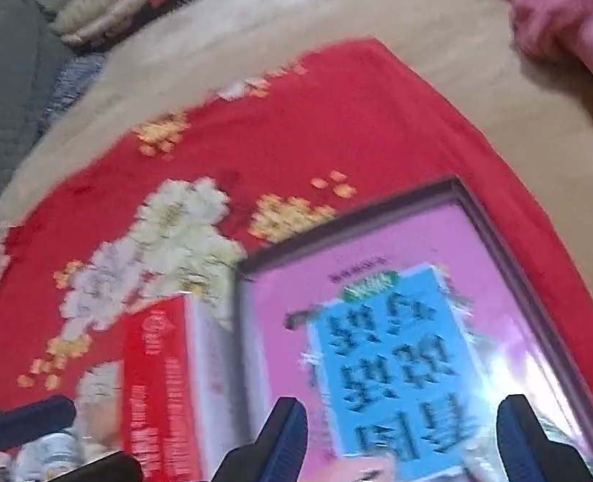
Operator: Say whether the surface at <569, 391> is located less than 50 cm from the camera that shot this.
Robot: yes
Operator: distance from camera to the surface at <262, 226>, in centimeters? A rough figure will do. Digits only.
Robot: 49
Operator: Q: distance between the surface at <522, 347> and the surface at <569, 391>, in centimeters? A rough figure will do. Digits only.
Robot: 5
